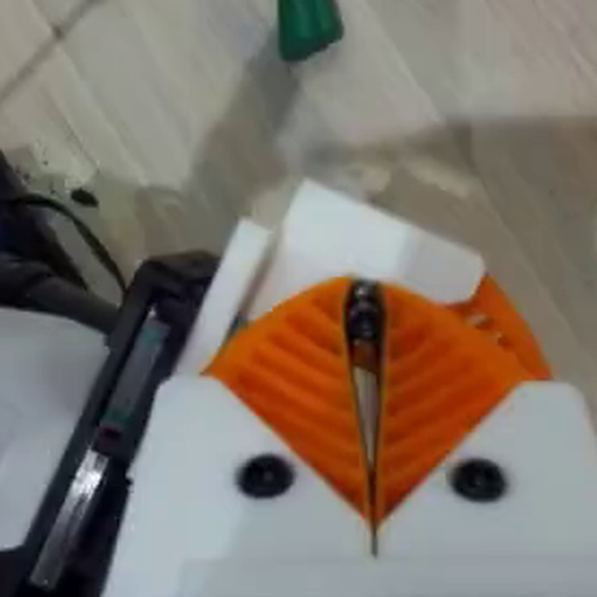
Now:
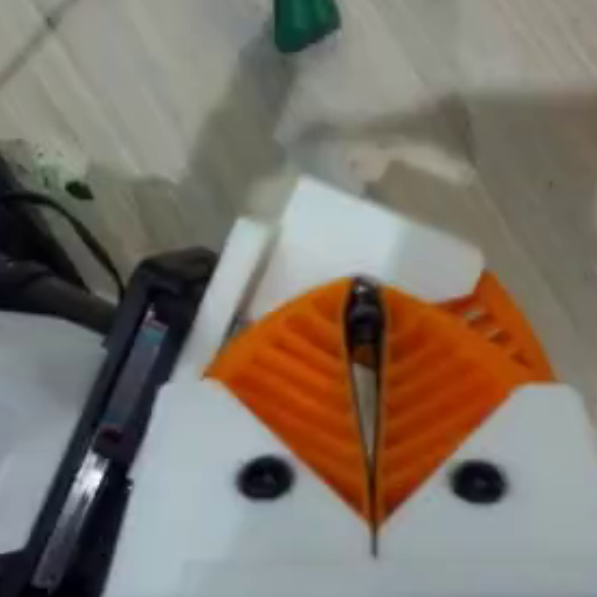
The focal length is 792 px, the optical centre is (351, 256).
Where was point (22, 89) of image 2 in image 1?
[30, 98]
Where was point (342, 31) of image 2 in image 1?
[345, 40]
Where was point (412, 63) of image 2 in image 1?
[414, 72]
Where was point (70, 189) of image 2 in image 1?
[75, 196]
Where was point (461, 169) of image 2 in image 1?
[463, 177]
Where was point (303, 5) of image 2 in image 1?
[307, 14]
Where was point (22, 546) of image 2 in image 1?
[20, 543]
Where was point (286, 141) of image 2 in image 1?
[289, 147]
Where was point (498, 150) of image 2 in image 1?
[500, 157]
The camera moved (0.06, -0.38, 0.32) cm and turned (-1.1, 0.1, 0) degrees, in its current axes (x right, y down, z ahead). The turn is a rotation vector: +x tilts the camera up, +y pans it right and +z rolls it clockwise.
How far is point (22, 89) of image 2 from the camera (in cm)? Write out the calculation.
Match in image 1: (30, 98)
Lens distortion: small
With the camera's turn undone = (30, 98) rotated by (1.1, -0.1, 0) degrees = (27, 82)
Disparity in y = 82 - 89 = -7 px, too small to triangulate
Estimated depth ≈ 39.1 cm
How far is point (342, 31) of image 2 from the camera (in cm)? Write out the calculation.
Match in image 1: (345, 40)
Lens distortion: small
With the camera's turn undone = (345, 40) rotated by (1.1, -0.1, 0) degrees = (344, 24)
Disparity in y = 24 - 31 = -7 px, too small to triangulate
Estimated depth ≈ 36.2 cm
